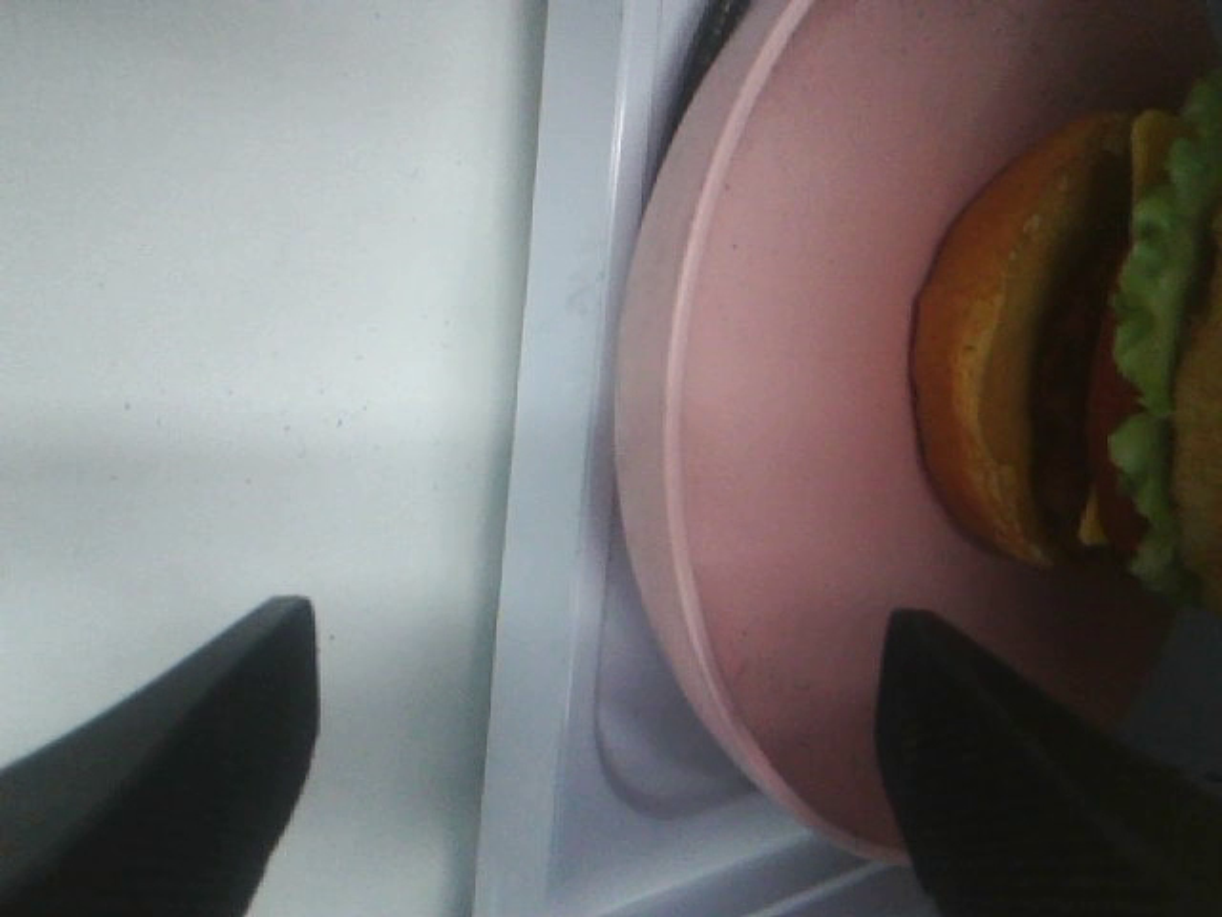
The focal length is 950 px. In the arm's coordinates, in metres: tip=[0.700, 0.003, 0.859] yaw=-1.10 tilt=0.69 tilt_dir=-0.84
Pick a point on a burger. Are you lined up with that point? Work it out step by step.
Burger: pixel (1070, 365)
Going straight down, the gripper lands at: (308, 503)
Gap right in the image ≈ 0.116 m
Gap up in the image ≈ 0.030 m
Image right, in the arm's axes = (cos(yaw), sin(yaw)) = (cos(-1.10), sin(-1.10)) = (0.454, -0.891)
Image up, in the arm's axes = (-sin(yaw), cos(yaw)) = (0.891, 0.454)
Move = gap right × image right + gap up × image up = 0.116 × (0.454, -0.891) + 0.030 × (0.891, 0.454) = (0.079, -0.090) m
Goal = tip + move = (0.700, 0.003) + (0.079, -0.090) = (0.779, -0.087) m
Length of the move = √(0.079² + (-0.090)²) = 0.120 m
Lined up (within 0.02 m)? 0.120 ≥ 0.02, so no
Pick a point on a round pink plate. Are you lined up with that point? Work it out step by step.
Round pink plate: pixel (802, 440)
Going straight down, the gripper lands at: (308, 503)
Gap right in the image ≈ 0.078 m
Gap up in the image ≈ 0.014 m
Image right, in the arm's axes = (cos(yaw), sin(yaw)) = (cos(-1.10), sin(-1.10)) = (0.454, -0.891)
Image up, in the arm's axes = (-sin(yaw), cos(yaw)) = (0.891, 0.454)
Move = gap right × image right + gap up × image up = 0.078 × (0.454, -0.891) + 0.014 × (0.891, 0.454) = (0.048, -0.063) m
Goal = tip + move = (0.700, 0.003) + (0.048, -0.063) = (0.748, -0.060) m
Length of the move = √(0.048² + (-0.063)²) = 0.079 m
Lined up (within 0.02 m)? 0.079 ≥ 0.02, so no
